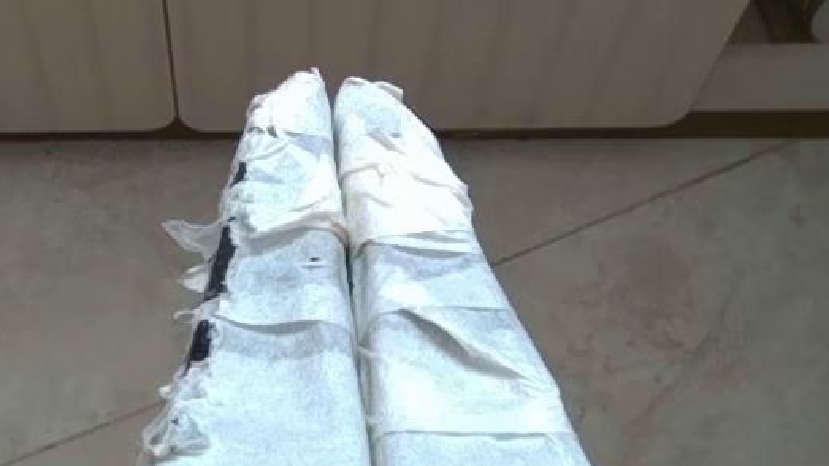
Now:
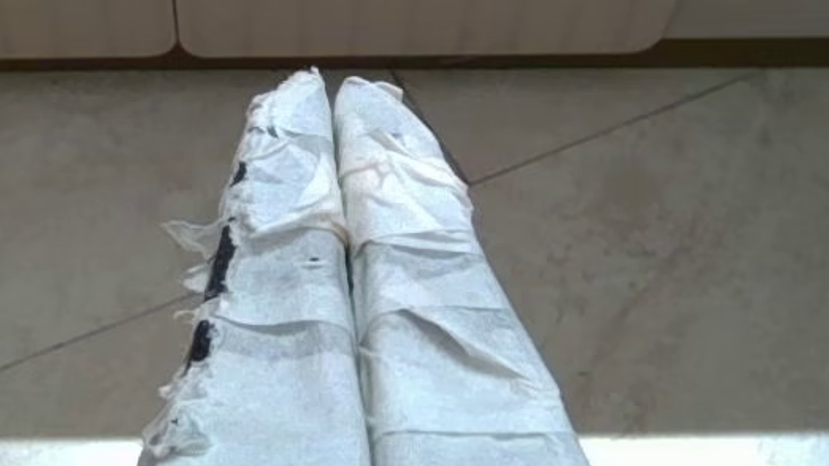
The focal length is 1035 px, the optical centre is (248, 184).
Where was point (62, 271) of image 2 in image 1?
[55, 363]
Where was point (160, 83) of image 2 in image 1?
[159, 153]
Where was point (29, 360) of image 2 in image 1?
[19, 462]
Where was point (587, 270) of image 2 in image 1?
[610, 363]
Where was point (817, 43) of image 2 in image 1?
out of view
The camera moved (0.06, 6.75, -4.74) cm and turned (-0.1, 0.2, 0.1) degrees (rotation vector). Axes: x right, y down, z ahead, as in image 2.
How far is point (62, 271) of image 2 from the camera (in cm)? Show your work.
Same point in image 1: (55, 363)
Lens distortion: small
Corrected for the turn = (55, 363) rotated by (0.1, -0.2, -0.1) degrees = (52, 362)
Parallax in y = 362 - 271 = 91 px
Pixels from centre = 362 - 184 = 178 px
Depth = (focal length × move down - pixels from centre × move ahead) / parallax = (1035 × 6.75 - 178 × (-4.74)) / 91 = (6986.25 - (-843.72)) / 91 = 7829.97 / 91 = 86.0 cm
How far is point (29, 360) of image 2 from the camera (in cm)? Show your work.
Same point in image 1: (19, 462)
Lens distortion: small
Corrected for the turn = (19, 462) rotated by (0.1, -0.2, -0.1) degrees = (16, 461)
Parallax in y = 461 - 360 = 101 px
Pixels from centre = 461 - 184 = 277 px
Depth = (focal length × move down - pixels from centre × move ahead) / parallax = (1035 × 6.75 - 277 × (-4.74)) / 101 = (6986.25 - (-1312.98)) / 101 = 8299.23 / 101 = 82.2 cm
